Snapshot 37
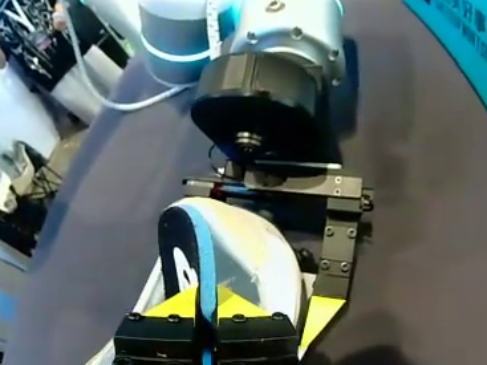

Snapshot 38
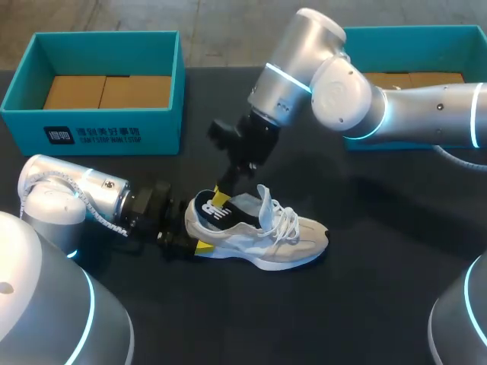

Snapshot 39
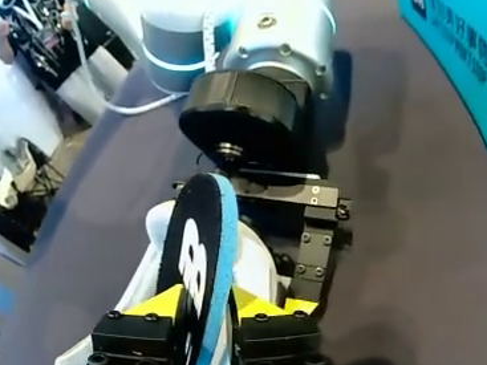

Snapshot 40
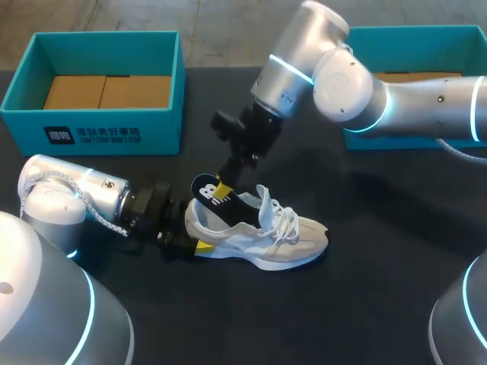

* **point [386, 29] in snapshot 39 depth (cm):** 35.3
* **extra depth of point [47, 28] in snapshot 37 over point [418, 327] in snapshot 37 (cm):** 87.4
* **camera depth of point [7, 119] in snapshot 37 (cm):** 200.8
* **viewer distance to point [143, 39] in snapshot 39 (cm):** 29.4
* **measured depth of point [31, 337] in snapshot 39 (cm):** 25.6
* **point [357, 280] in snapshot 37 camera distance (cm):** 18.1
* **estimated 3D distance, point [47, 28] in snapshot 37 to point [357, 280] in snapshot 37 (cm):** 162.0
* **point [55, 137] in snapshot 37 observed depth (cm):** 259.6
